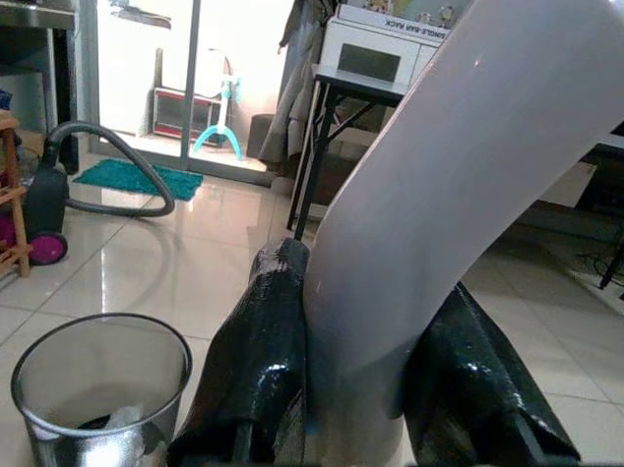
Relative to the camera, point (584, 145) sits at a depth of 6.9 cm.
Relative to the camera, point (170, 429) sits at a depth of 67.2 cm.
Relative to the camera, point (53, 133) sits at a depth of 105.4 cm.
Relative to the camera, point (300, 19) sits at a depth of 162.5 cm.
